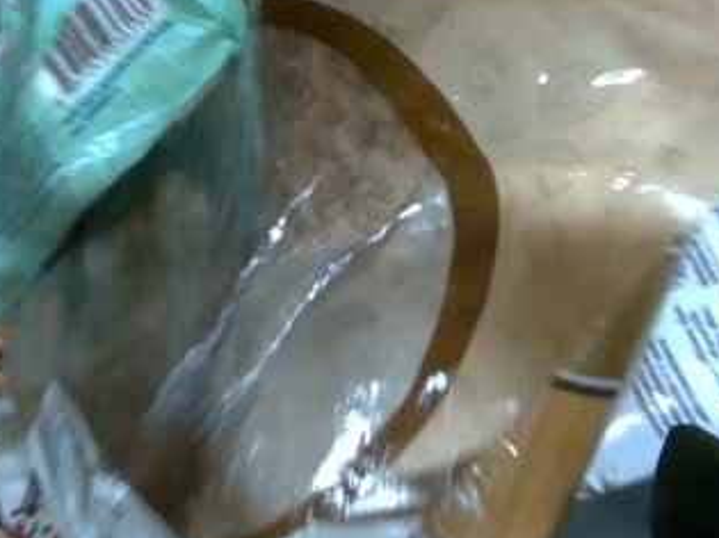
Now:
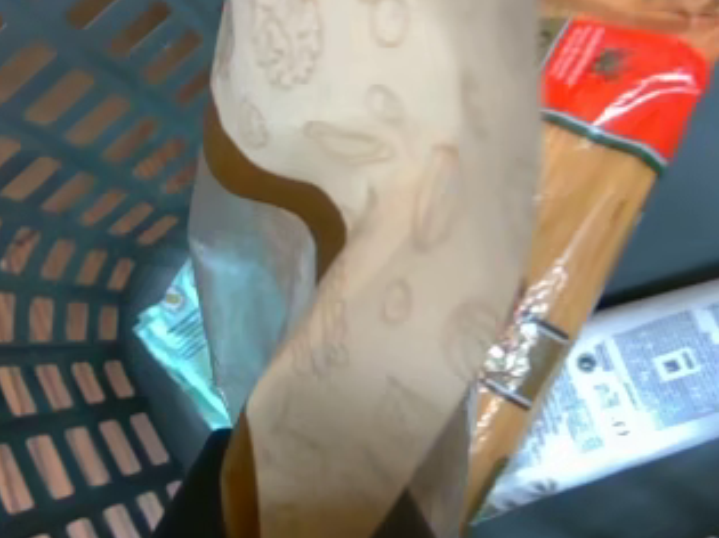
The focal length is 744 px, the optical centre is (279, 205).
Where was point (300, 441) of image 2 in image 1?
moved
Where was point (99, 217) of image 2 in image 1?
out of view
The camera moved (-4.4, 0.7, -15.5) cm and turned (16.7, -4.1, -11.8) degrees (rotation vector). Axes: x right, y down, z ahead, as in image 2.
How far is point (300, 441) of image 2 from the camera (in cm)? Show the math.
Same point in image 1: it moved, so can't triangulate
Depth by eye: about 7.1 cm
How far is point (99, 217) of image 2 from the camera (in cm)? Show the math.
Same point in image 1: out of view, so can't triangulate
Depth by eye: about 32.4 cm
